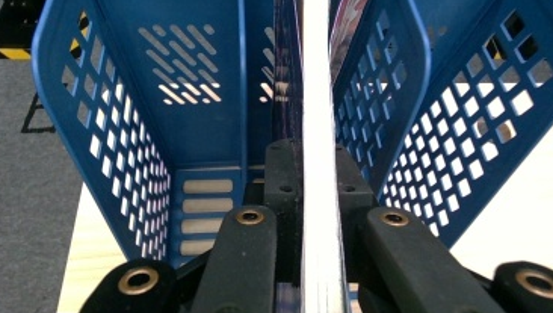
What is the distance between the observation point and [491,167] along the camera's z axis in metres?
0.220

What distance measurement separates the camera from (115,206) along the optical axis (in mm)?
207

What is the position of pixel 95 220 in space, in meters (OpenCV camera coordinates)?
(-0.204, 0.072, 0.370)

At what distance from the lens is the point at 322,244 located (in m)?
0.067

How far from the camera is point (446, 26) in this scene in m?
0.229

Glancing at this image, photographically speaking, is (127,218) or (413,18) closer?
(413,18)

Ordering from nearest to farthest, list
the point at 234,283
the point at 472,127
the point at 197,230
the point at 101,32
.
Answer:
the point at 234,283
the point at 101,32
the point at 472,127
the point at 197,230

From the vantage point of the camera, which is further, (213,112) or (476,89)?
(213,112)

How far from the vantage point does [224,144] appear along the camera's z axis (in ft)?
1.186

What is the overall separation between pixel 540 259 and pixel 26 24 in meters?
1.660

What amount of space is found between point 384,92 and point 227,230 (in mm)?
151

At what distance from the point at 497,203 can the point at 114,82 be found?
45.2 centimetres

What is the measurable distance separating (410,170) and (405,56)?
0.187 metres

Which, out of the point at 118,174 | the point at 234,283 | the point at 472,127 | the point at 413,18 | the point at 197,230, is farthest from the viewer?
the point at 197,230

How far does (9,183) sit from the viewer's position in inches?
39.68

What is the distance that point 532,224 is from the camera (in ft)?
1.335

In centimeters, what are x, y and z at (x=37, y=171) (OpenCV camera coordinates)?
(-75.9, 4.8, 103.1)

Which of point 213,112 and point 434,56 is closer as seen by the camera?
point 434,56

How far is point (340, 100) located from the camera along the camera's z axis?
272 millimetres

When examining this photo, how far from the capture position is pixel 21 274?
2.956ft

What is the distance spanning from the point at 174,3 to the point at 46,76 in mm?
92

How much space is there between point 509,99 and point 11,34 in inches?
62.65

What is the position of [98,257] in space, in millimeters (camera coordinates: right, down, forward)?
(-191, 109, 353)
